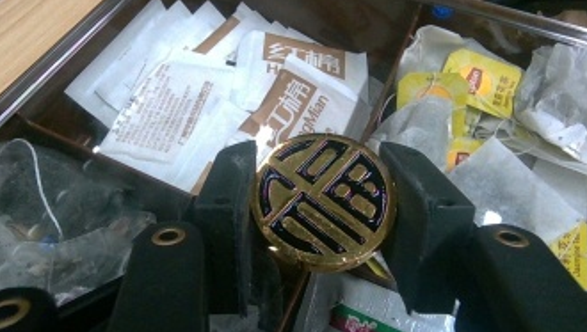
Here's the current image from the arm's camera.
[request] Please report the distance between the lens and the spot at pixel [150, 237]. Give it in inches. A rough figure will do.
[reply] The camera is 3 in from the spot at pixel [150, 237].
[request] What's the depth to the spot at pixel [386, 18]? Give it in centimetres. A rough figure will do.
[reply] About 19 cm from the camera.
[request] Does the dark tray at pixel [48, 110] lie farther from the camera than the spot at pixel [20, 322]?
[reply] Yes
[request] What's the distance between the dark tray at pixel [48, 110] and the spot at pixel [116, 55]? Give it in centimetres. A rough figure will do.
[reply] About 4 cm.
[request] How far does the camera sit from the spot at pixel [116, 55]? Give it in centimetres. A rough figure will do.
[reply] It's about 18 cm away.
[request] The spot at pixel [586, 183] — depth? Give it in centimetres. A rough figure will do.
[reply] 14 cm from the camera.
